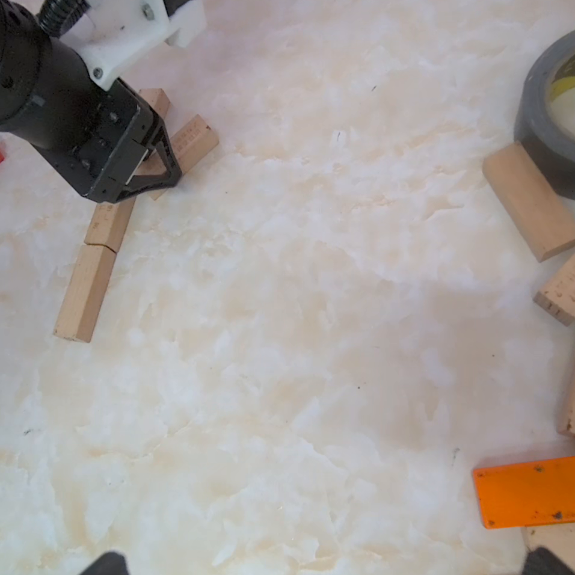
Prompt: Longest side of the plain block at (541, 216) — how long in millimetres? Roughly is fine. Say it as you would aloud.
Response: seventy-seven millimetres

Prompt: What depth would a depth sensor at the camera report for the plain block at (541, 216) in millimetres? Roughly is fine. Say it as you would aloud.
Response: two hundred fifty-two millimetres

